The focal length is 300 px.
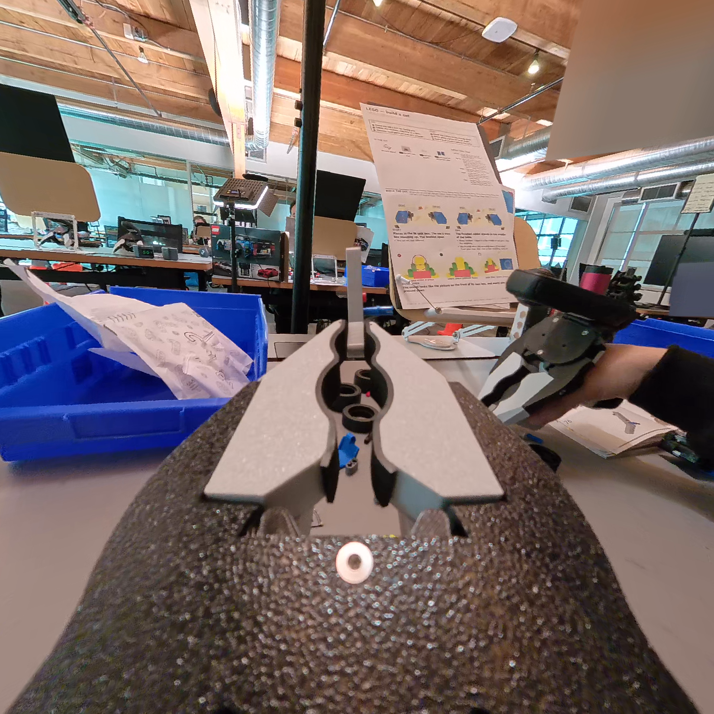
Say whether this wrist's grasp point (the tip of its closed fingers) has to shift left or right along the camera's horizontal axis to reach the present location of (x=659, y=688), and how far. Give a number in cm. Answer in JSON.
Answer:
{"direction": "right", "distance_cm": 4.1}

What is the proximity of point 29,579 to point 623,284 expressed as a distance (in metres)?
4.059

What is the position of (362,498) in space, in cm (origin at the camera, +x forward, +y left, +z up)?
(24.1, -0.5, -11.4)

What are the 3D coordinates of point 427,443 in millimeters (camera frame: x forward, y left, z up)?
(76, -18, -22)

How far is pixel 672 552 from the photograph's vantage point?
0.220m

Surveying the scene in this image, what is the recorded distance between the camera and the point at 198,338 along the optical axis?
368mm

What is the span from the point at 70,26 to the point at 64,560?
22.516ft

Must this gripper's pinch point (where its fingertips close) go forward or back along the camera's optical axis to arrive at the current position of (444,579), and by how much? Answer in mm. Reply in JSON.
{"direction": "back", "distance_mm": 105}

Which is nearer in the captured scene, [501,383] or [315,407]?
[315,407]

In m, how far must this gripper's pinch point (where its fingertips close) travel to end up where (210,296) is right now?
0.411

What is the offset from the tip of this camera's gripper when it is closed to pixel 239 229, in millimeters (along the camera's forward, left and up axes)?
(1401, 610, 646)

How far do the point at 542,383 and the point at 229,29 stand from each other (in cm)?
448.0

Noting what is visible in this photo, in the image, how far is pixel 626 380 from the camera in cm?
28.1

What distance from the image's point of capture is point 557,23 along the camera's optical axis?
2.891m

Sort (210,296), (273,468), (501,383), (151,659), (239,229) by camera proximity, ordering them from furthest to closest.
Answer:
1. (239,229)
2. (210,296)
3. (501,383)
4. (273,468)
5. (151,659)

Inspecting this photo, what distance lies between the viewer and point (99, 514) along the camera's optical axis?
20.4cm

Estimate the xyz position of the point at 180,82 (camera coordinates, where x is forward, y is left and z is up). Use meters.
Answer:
(4.783, 2.823, 4.385)

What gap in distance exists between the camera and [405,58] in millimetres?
3640

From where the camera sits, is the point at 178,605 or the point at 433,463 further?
the point at 433,463

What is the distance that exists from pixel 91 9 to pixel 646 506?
6503mm

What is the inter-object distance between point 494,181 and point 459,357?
384 millimetres

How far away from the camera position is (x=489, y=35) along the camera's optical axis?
2886 millimetres

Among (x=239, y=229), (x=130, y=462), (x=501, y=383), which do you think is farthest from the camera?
(x=239, y=229)

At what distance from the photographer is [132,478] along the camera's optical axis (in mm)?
237

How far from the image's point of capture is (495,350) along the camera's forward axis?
723 mm

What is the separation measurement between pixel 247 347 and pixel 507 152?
593.5cm

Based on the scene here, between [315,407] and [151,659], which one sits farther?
[315,407]
